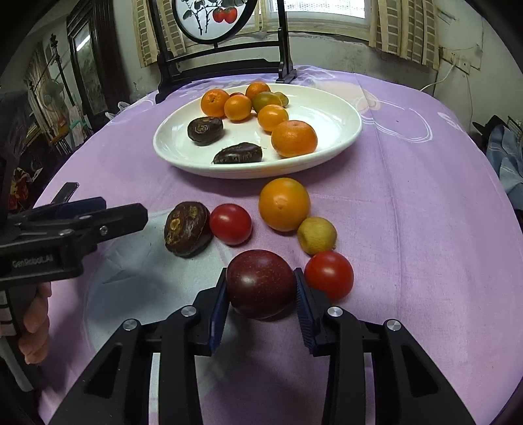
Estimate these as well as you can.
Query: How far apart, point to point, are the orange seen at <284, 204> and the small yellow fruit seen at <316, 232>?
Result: Roughly 0.028 m.
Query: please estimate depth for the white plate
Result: The camera is 0.228 m from the white plate.
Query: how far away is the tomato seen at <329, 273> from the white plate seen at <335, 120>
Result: I get 0.214 m.
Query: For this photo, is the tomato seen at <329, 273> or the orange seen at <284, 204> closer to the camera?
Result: The tomato is closest.
